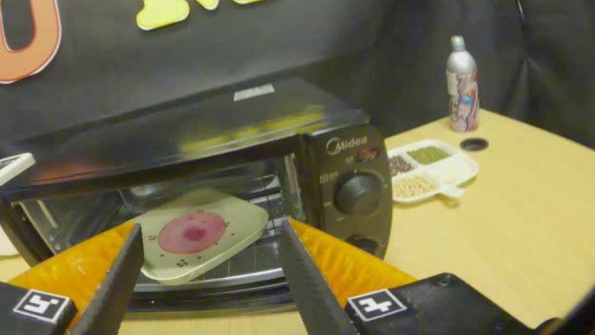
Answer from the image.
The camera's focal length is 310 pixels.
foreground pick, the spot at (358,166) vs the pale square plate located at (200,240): the spot at (358,166)
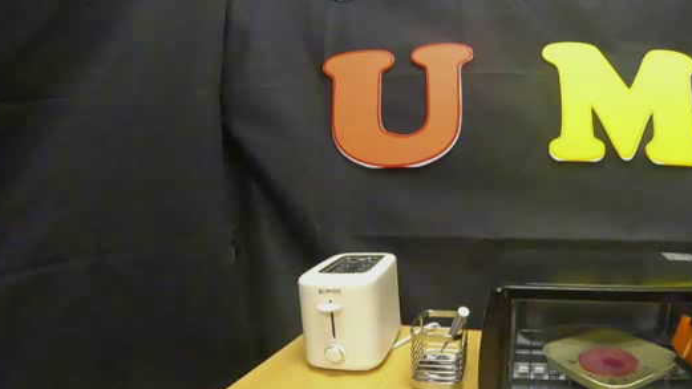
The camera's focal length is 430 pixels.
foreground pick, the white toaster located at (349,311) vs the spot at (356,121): the white toaster located at (349,311)
